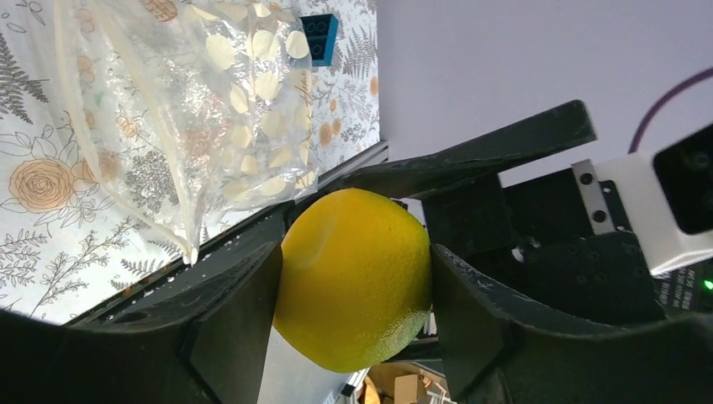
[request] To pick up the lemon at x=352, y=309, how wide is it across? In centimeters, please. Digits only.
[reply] 5.4
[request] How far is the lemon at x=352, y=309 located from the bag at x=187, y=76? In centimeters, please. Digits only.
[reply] 24.7
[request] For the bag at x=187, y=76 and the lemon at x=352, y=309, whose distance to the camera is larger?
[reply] bag
